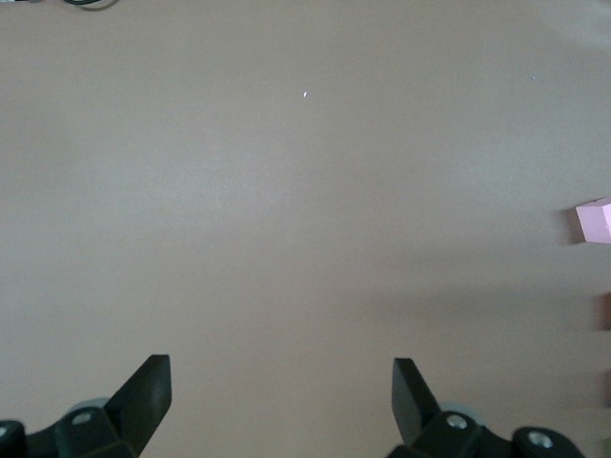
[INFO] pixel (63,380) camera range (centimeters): 68.6
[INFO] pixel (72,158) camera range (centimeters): 66.8
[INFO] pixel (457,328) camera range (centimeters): 65.0
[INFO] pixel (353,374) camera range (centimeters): 66.2
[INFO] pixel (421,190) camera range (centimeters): 64.4
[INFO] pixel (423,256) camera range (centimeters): 64.8
